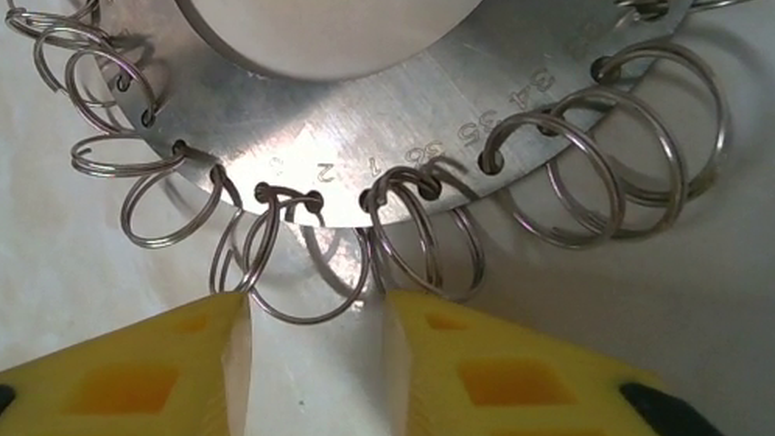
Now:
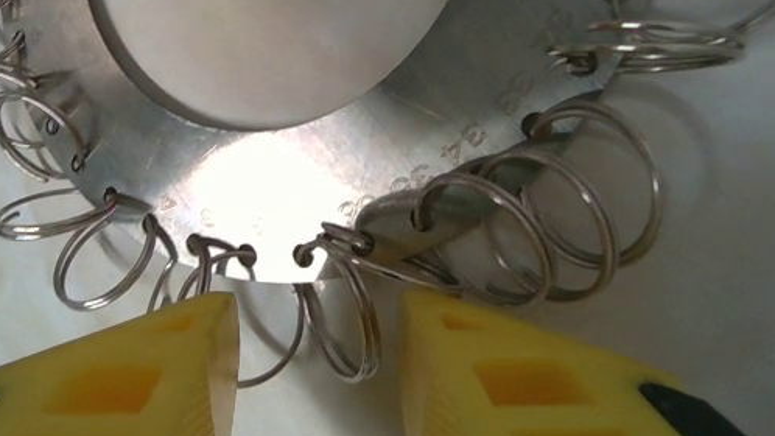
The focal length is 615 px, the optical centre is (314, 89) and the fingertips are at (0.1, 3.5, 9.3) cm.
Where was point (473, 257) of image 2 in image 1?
[540, 198]
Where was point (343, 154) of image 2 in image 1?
[410, 103]
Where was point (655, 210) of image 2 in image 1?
[717, 148]
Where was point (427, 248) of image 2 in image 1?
[494, 190]
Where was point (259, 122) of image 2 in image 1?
[326, 73]
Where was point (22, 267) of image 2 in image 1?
[84, 210]
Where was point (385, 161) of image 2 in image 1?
[452, 107]
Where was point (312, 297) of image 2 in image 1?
[378, 240]
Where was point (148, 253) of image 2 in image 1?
[214, 201]
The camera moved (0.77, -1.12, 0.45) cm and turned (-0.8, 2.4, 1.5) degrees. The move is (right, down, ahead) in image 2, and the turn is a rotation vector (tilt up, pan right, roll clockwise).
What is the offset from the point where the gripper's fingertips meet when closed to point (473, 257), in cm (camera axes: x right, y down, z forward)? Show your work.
Same point in image 1: (540, 198)
Lens distortion: small
Corrected for the turn = (540, 198) rotated by (0.8, -2.4, -1.5) degrees = (513, 182)
Parallax in y = 182 - 257 = -75 px
Pixels from centre = 182 - 89 = 93 px
Depth = (focal length × move down - pixels from centre × move ahead) / parallax = (615 × (-1.12) - 93 × 0.45) / (-75) = (-688.8 - 41.85) / (-75) = -730.65 / (-75) = 9.7 cm
Right of the camera = (x - centre x) × depth / focal length = (473 - 314) × 9.7 / 615 = 2.5 cm
Down from the camera = (y - centre y) × depth / focal length = (257 - 89) × 9.7 / 615 = 2.6 cm
Offset = (right, down, depth) - fingertips = (2.5, 2.6, 9.7) - (0.1, 3.5, 9.3) = (2.4, -0.9, 0.4) cm
Would closing now pinch that exact spot? maybe
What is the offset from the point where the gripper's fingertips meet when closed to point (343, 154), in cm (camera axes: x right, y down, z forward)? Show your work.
Same point in image 1: (410, 103)
Lens distortion: small
Corrected for the turn = (410, 103) rotated by (0.8, -2.4, -1.5) degrees = (384, 92)
Parallax in y = 92 - 154 = -62 px
Pixels from centre = 92 - 89 = 3 px
Depth = (focal length × move down - pixels from centre × move ahead) / parallax = (615 × (-1.12) - 3 × 0.45) / (-62) = (-688.8 - 1.35) / (-62) = -690.15 / (-62) = 11.1 cm
Right of the camera = (x - centre x) × depth / focal length = (343 - 314) × 11.1 / 615 = 0.5 cm
Down from the camera = (y - centre y) × depth / focal length = (154 - 89) × 11.1 / 615 = 1.2 cm
Offset = (right, down, depth) - fingertips = (0.5, 1.2, 11.1) - (0.1, 3.5, 9.3) = (0.4, -2.3, 1.8) cm
Would closing now pinch that exact spot? no
